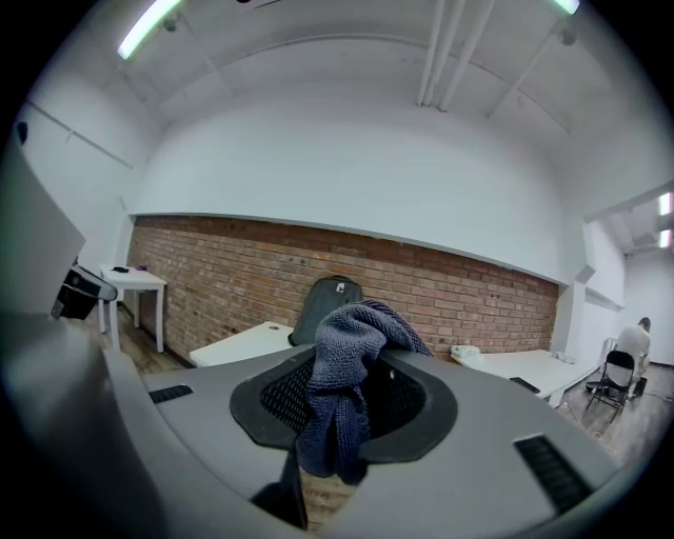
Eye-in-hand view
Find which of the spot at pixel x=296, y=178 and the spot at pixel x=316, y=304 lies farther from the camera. the spot at pixel x=296, y=178
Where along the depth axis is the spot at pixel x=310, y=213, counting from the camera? 89.5 cm
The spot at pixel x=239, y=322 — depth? 100.0 cm
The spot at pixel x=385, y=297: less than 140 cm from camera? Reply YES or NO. YES
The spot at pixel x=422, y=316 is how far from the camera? 93.1 cm
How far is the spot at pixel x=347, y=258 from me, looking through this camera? 100.5 cm
